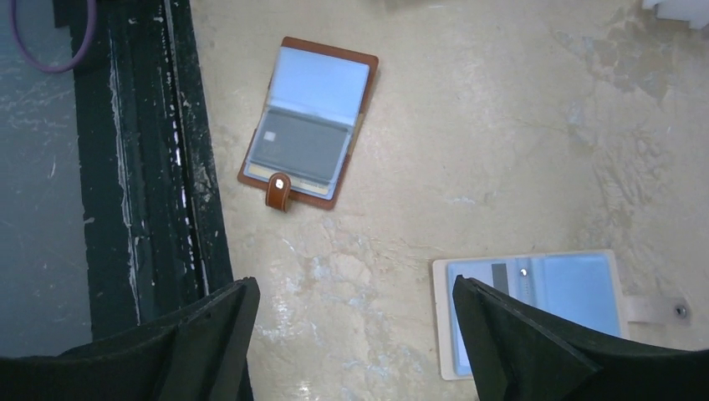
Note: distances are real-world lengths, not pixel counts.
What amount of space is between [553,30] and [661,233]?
216 millimetres

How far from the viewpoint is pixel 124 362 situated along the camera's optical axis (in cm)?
6.2

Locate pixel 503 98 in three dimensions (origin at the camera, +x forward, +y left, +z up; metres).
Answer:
(0.351, -0.139, 0.104)

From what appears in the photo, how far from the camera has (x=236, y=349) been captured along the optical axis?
0.385 ft

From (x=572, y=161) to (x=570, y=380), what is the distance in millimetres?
319

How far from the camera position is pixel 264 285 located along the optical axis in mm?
351

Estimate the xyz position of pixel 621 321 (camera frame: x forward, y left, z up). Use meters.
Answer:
(0.304, -0.221, -0.098)

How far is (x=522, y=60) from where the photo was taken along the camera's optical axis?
0.355 metres

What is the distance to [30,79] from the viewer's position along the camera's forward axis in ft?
1.338

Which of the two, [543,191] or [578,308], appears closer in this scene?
[578,308]

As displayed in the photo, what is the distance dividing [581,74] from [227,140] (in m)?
0.358

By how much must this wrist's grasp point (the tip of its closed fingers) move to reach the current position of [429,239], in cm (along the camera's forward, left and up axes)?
(19.1, -6.5, -0.6)

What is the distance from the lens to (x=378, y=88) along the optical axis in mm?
368

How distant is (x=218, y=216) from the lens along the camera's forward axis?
1.206 feet

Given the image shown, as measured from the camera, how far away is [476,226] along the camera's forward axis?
336 millimetres

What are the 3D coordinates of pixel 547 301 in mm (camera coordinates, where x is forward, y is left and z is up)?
(313, -162, -83)

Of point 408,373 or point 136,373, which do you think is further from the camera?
point 408,373

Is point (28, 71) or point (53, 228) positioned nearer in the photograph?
point (53, 228)

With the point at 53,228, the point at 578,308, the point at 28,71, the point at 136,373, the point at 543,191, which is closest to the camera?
the point at 136,373

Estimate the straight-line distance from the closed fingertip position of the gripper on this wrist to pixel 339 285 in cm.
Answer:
20.1

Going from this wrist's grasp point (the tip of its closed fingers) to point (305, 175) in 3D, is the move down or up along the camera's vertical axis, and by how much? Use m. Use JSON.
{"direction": "up", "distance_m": 0.055}

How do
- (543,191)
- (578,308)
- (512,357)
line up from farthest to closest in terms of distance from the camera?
(543,191)
(578,308)
(512,357)

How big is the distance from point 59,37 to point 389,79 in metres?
0.384

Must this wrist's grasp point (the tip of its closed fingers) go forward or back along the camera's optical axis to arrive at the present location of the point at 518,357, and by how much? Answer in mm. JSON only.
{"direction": "back", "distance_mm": 60}

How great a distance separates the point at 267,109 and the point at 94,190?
204 millimetres

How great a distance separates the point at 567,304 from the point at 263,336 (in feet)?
0.902

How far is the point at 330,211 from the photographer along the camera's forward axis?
0.354 metres
